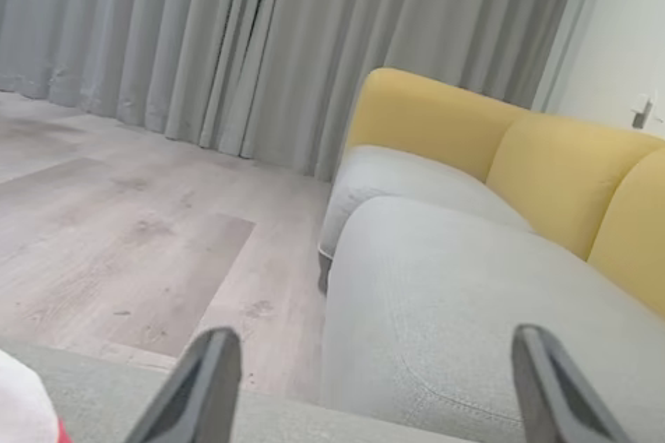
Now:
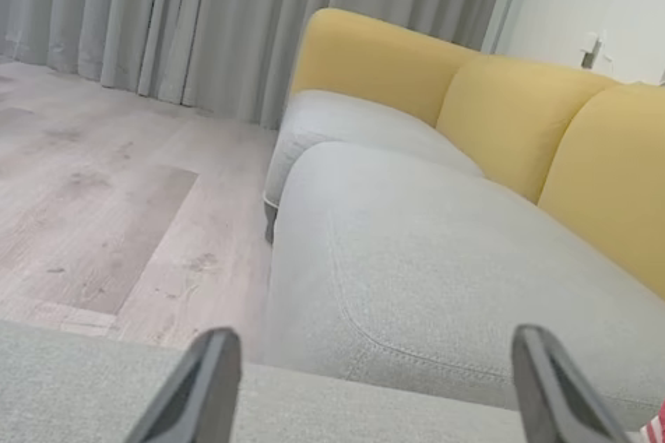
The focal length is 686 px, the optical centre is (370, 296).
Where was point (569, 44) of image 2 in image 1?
[620, 104]
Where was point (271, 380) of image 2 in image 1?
[337, 423]
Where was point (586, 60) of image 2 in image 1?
[636, 121]
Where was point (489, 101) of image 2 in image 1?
[539, 159]
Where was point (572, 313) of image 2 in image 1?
[618, 367]
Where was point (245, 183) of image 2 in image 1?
[299, 234]
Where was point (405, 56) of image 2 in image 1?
[458, 114]
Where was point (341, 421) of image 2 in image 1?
out of view
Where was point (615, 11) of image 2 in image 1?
out of view
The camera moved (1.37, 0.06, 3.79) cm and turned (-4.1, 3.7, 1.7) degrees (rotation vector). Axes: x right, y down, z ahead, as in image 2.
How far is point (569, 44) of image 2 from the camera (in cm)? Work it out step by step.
In image 1: (620, 104)
Lens distortion: small
Corrected for the turn = (620, 104) rotated by (4.1, -3.7, -1.7) degrees = (570, 48)
Parallax in y = 48 - 44 = 4 px, too small to triangulate
Depth: about 251.1 cm
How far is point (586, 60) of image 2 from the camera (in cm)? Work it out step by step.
In image 1: (636, 121)
Lens distortion: small
Corrected for the turn = (636, 121) rotated by (4.1, -3.7, -1.7) degrees = (585, 65)
Parallax in y = 65 - 60 = 5 px, too small to triangulate
Depth: about 232.9 cm
